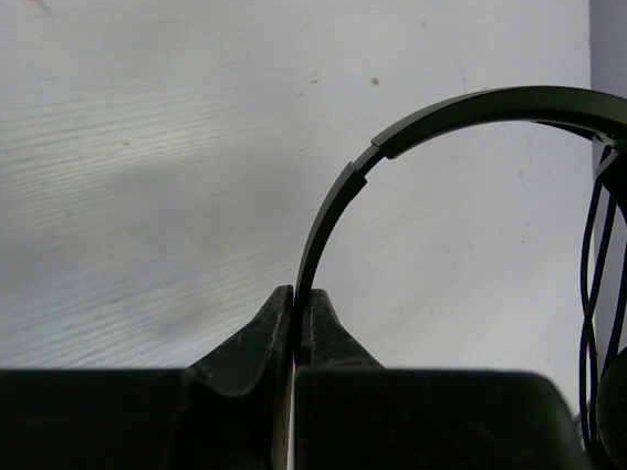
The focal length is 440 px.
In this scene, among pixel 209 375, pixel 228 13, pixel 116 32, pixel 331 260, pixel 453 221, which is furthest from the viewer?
pixel 453 221

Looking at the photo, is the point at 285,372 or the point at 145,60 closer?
the point at 285,372

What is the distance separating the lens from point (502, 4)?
0.411 metres

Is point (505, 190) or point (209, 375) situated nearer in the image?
point (209, 375)

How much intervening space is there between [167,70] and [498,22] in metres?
0.330

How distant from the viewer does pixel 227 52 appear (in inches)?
9.68

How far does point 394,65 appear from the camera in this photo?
328 mm

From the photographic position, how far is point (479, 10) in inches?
15.30

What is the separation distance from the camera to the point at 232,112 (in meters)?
0.250

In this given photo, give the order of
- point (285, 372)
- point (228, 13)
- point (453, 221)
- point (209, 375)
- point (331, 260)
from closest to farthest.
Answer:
point (209, 375) < point (285, 372) < point (228, 13) < point (331, 260) < point (453, 221)

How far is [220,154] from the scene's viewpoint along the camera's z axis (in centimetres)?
24.8

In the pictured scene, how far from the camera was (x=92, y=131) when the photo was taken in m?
0.207

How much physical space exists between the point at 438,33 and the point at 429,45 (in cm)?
1.5

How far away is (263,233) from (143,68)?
0.111 metres

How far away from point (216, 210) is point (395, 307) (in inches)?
6.89

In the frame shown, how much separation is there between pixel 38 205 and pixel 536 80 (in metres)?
0.477

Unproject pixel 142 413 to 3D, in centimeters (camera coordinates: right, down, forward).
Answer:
(-1.3, 1.3, 3.2)

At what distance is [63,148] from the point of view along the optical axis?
200mm

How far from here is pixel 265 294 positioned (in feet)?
0.898

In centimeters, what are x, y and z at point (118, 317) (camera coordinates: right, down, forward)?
(-9.9, 4.2, 22.0)

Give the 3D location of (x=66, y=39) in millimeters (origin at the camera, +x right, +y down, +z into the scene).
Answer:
(-111, -88, 198)

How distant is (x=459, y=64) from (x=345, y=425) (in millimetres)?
402

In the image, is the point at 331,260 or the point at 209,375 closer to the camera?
the point at 209,375
